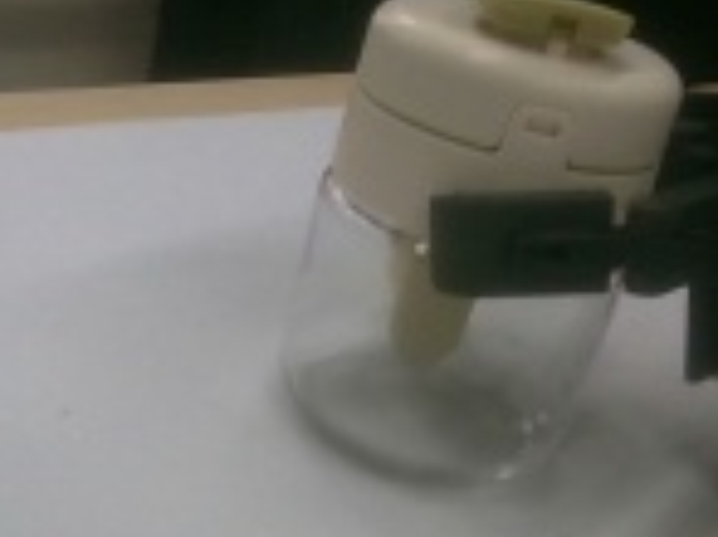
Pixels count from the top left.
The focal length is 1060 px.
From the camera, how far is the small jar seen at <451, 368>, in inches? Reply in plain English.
The z-distance from the camera to the small jar seen at <451, 368> is 10.7 inches.

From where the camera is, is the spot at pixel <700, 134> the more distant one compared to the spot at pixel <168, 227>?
nope

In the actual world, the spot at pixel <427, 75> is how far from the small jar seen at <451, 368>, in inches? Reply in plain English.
The real-world distance between the spot at pixel <427, 75> and the small jar seen at <451, 368> is approximately 2.9 inches.

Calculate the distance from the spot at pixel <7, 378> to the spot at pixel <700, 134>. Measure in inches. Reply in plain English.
The spot at pixel <7, 378> and the spot at pixel <700, 134> are 7.7 inches apart.

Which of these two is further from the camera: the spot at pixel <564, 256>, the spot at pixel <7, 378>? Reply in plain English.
Comparing the spot at pixel <7, 378> and the spot at pixel <564, 256>, the more distant object is the spot at pixel <7, 378>.

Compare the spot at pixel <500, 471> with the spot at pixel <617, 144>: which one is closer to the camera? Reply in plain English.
Weighing the spot at pixel <500, 471> against the spot at pixel <617, 144> for camera distance, the nearer is the spot at pixel <617, 144>.

